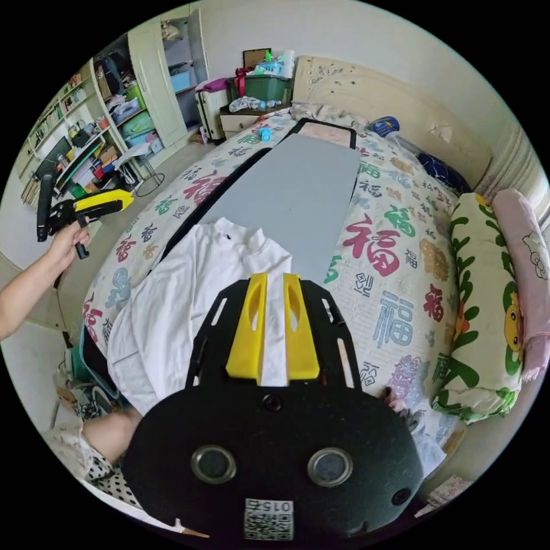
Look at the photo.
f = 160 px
**For this image, determine the depth of the spot at pixel x=319, y=170. I need it in centimetres. Tell me briefly.**
The camera is 66.2 cm from the spot at pixel x=319, y=170.

**Compute the depth of the spot at pixel x=149, y=199 in camera coordinates. I need it in centimetres. Tell me briefly.**
Around 137.5 cm.

**How far apart are the spot at pixel x=157, y=173 and the spot at pixel x=242, y=195 in real space, point to point (centimetres)? Tell me briefly.**
Looks like 209.7 cm.

**Distance of the spot at pixel x=157, y=173 from the lens (centimetres)? Tell me briefly.**
It's about 156.3 cm away.

**What's the depth to the spot at pixel x=165, y=365 (centimetres)? Tell me briefly.**
Approximately 36.6 cm.

